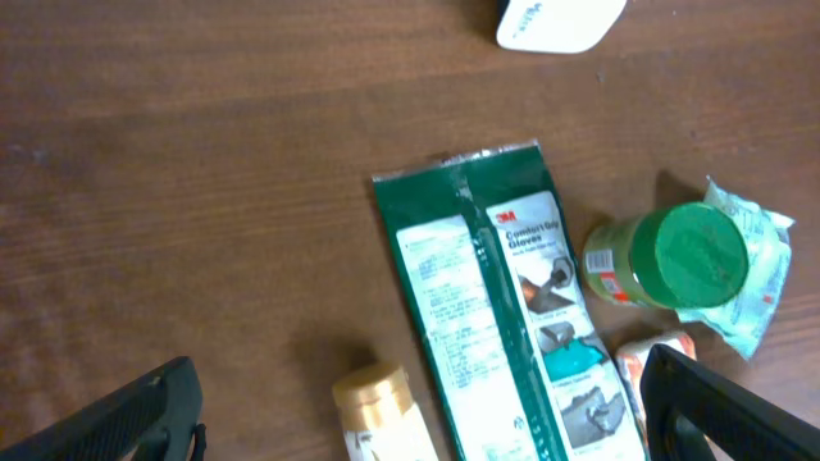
remaining end effector advance to the round green lid:
0.150 m.
required vertical end effector shift to the jar at x=379, y=414, wrist frame:
0.136 m down.
fingertip plane to the jar at x=379, y=414:
0.105 m.
sideways move to the jar at x=379, y=414:
0.018 m to the left.
left/right shift for the round green lid:
0.172 m to the right.
